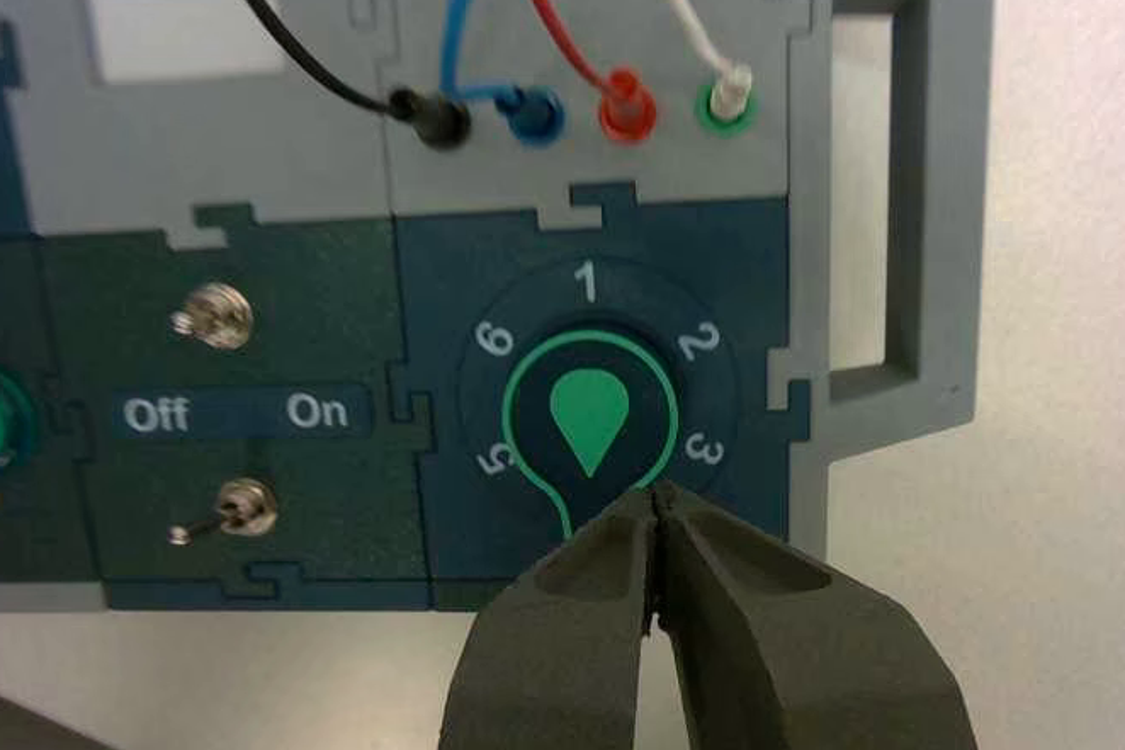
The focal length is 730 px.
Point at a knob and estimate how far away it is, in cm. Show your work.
Pixel: (590, 414)
Endpoints: (516, 463), (666, 367)
Size in the image = √((666 - 516)² + (463 - 367)²) = 178 px
Real size ≈ 4.2 cm
Distance from the camera = focal length × real size / size in the image = 730 × 4.2 / 178 = 17.2 cm
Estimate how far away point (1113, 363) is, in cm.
26.3
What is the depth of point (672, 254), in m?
0.18
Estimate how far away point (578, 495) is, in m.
0.17
